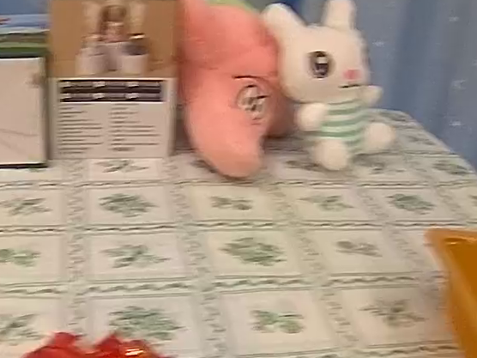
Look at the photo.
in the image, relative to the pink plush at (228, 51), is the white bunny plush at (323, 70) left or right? Right.
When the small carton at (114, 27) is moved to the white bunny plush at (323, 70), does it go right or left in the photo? Right.
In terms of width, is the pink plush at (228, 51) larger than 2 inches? Yes.
